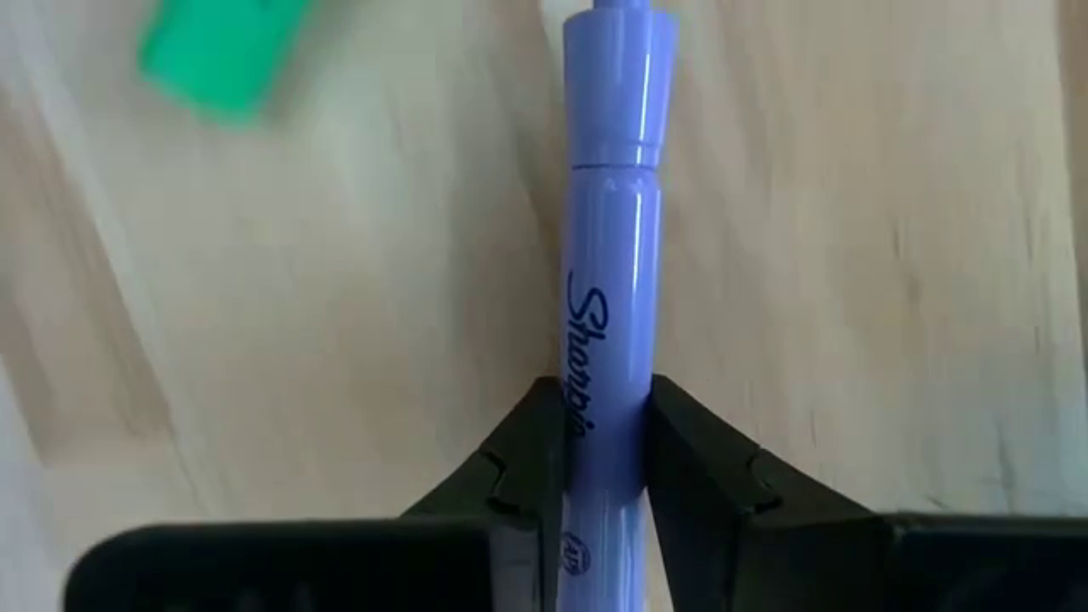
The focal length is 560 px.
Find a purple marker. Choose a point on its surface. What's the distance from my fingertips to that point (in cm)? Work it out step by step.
Where the fingertips would meet: at (599, 402), depth ≈ 10.9 cm
Purple marker: at (607, 342), depth ≈ 8.9 cm
Ahead = object depth − fingertip depth = 8.9 − 10.9 = -2.0 cm
Right of the fingertips ≈ -0.1 cm
Down from the fingertips ≈ -1.3 cm
Distance = √(ahead² + right² + down²) = √((-2.0)² + (-0.1)² + (-1.3)²) = 2.4 cm
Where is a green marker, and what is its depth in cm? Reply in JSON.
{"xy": [226, 53], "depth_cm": 9.2}
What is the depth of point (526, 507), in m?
0.061
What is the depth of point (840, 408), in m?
0.107
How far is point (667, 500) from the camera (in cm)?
8.3
